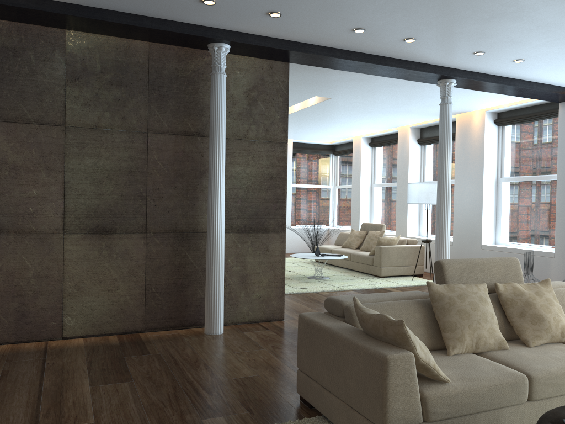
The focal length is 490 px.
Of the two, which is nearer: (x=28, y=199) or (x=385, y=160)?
(x=28, y=199)

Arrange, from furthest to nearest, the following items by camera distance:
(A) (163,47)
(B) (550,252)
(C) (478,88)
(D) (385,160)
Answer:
(D) (385,160), (B) (550,252), (C) (478,88), (A) (163,47)

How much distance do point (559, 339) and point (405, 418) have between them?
1.62 metres

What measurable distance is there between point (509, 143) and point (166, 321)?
662 cm

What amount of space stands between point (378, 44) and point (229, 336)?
3.35m

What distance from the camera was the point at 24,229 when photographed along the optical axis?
4.46 m

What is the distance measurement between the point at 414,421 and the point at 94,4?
402 centimetres

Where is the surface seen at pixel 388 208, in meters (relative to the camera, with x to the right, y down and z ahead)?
(2.50, -0.08, 11.59)

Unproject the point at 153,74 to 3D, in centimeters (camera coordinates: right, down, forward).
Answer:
(-129, -137, 489)

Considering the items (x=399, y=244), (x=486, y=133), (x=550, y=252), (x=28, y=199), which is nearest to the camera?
(x=28, y=199)

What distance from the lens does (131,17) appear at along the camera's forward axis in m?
4.38

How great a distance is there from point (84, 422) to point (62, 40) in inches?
134

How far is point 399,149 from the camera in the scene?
1068cm

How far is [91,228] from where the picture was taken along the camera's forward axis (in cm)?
469

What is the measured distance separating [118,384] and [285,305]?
122 inches

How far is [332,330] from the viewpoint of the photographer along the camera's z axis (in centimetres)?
288

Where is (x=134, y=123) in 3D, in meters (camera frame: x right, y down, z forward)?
(-1.46, -0.87, 4.83)

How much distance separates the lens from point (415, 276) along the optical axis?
9.19 m

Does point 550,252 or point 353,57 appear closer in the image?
point 353,57

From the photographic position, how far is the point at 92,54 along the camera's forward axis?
4.66 meters

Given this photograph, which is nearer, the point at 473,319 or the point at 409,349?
the point at 409,349

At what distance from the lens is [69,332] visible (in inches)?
182

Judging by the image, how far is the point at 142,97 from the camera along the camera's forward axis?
15.9 ft
